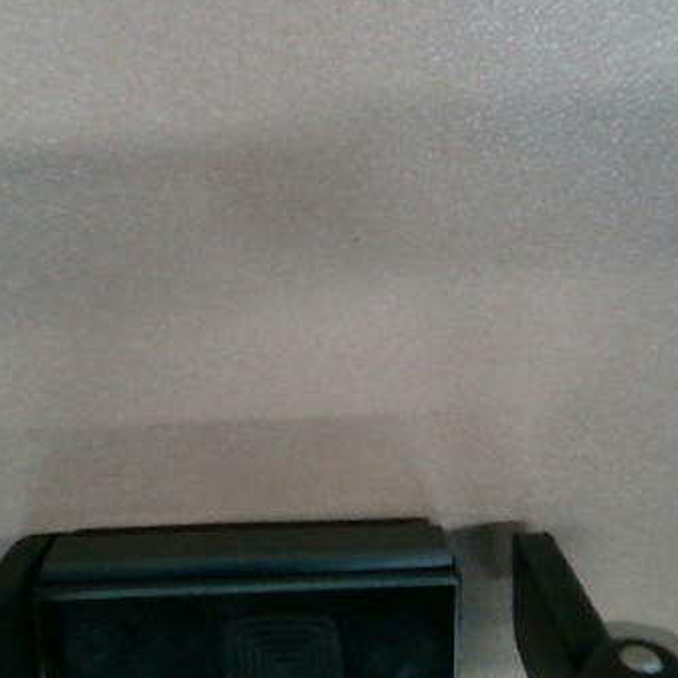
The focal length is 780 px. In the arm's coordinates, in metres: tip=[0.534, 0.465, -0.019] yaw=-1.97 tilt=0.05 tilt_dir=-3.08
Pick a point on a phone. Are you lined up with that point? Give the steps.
Phone: at (249, 638)
Spot straight below the gripper: (288, 551)
Offset right in the image ≈ -0.005 m
Offset up in the image ≈ 0.003 m
Image right, in the arm's axes = (cos(yaw), sin(yaw)) = (cos(-1.97), sin(-1.97)) = (-0.389, -0.921)
Image up, in the arm's axes = (-sin(yaw), cos(yaw)) = (0.921, -0.389)
Move = offset right × image right + offset up × image up = -0.005 × (-0.389, -0.921) + 0.003 × (0.921, -0.389) = (0.005, 0.003) m
Target = tip + move = (0.534, 0.465) + (0.005, 0.003) = (0.539, 0.468) m
Length of the move = √(0.005² + 0.003²) = 0.006 m
Lined up (within 0.02 m)? 0.006 < 0.02, so yes
